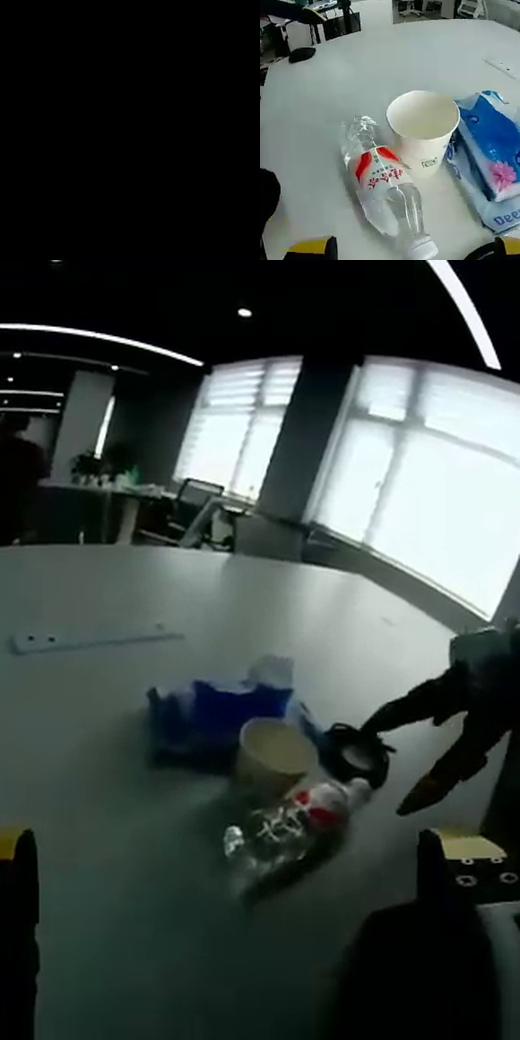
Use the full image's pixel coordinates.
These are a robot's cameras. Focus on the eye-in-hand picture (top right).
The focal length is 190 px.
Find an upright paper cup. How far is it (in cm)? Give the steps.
Pixel: (422, 129)
Endpoints: (398, 139), (458, 123)
Size in pixels = √((458 - 398)² + (139 - 123)²) = 62 px
Physical size ≈ 6.7 cm
Distance = focal length · physical size / size in pixels = 190 · 6.7 / 62 = 20.5 cm
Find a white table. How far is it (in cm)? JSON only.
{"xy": [377, 53], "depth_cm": 48.1}
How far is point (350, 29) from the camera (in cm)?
80.9
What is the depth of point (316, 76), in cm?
41.1
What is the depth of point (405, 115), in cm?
22.2
